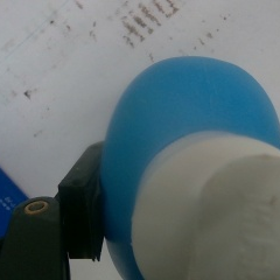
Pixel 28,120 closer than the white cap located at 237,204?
no
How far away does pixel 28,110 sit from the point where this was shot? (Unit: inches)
roughly 10.7 inches
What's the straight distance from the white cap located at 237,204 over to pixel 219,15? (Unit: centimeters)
roughly 24.9 centimeters
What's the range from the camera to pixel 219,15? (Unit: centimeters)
roughly 25.0 centimeters
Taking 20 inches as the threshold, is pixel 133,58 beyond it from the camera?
no
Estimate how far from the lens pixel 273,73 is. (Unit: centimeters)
roughly 25.6 centimeters
